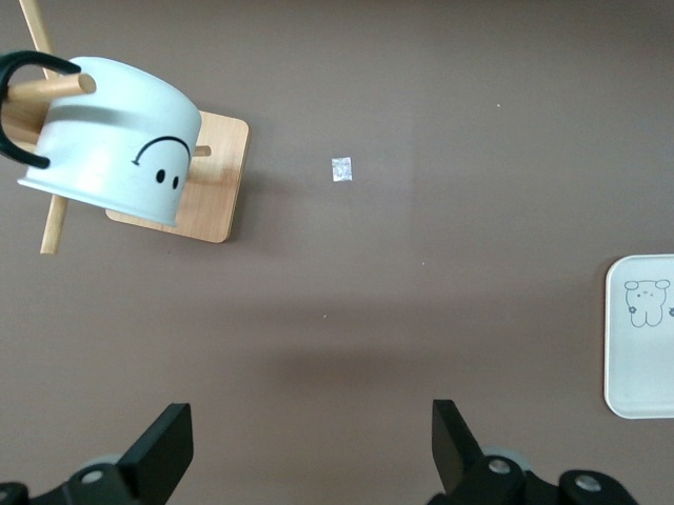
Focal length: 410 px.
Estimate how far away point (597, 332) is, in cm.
53.8
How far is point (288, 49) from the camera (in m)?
0.514
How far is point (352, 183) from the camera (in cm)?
52.5
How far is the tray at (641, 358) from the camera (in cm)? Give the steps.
Real span ≈ 22.0 cm
Opposite edges: (638, 255), (638, 419)
Span in the image = 419 − 255 = 164 px
Distance from the camera = focal length × real span ÷ span in the image = 410 × 22.0 ÷ 164 = 55.0 cm
